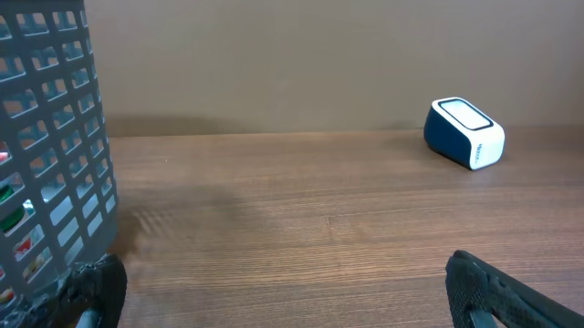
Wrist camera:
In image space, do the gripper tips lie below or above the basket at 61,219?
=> Below.
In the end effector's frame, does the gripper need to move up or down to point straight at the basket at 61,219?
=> Down.
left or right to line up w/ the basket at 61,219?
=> Left.
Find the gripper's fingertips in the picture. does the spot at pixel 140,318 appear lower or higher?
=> Lower.
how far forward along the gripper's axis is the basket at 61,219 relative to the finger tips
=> 12.7 centimeters.
